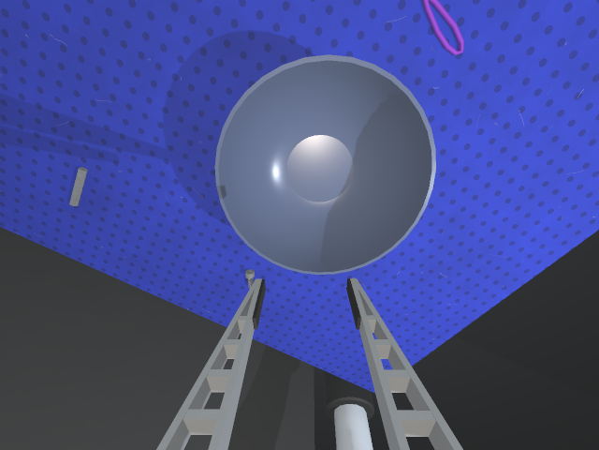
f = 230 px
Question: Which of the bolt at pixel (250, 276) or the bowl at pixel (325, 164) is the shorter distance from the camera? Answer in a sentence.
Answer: The bowl is closest.

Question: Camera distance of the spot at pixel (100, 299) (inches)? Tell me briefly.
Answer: 19.7 inches from the camera.

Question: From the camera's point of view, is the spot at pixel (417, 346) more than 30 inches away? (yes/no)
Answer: No.

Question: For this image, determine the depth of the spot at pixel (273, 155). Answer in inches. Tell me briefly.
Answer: Close to 9.3 inches.

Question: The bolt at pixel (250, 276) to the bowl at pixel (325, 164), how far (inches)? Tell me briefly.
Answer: roughly 6.8 inches

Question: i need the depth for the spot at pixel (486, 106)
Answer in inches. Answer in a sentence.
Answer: Its depth is about 8.5 inches.

